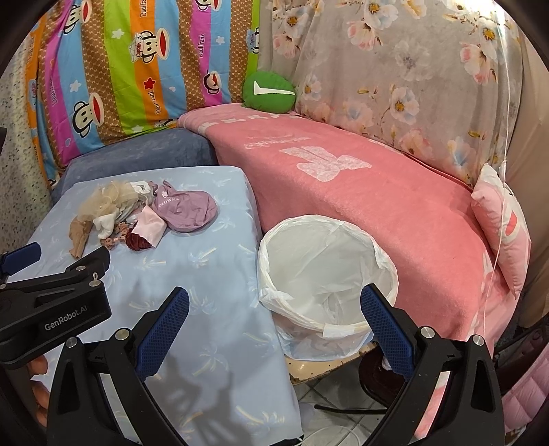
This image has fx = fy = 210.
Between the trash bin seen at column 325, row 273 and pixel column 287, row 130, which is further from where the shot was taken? pixel column 287, row 130
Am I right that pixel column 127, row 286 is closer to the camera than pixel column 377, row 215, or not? yes
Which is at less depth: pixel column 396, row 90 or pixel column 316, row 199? pixel column 316, row 199
